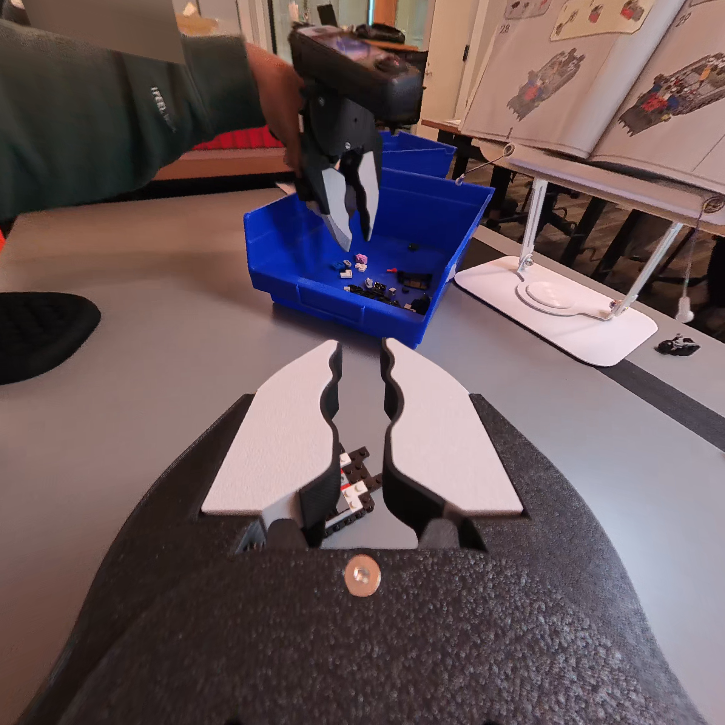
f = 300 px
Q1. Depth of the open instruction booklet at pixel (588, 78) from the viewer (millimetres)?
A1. 268

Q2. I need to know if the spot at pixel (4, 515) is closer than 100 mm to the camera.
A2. no

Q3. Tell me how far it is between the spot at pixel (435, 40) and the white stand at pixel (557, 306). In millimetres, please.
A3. 5814

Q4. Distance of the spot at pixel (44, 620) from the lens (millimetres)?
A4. 158

